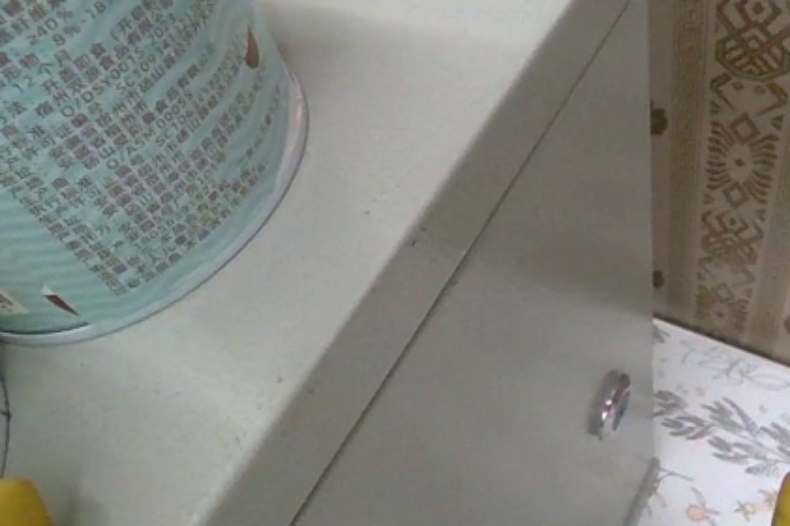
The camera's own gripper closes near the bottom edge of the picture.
1. The can located at column 51, row 102 is to the right of the end effector, true?
no
2. Compute the distance along the gripper's forward axis from the finger tips to the can located at column 51, row 102. Report lengths in inches.
0.7 inches
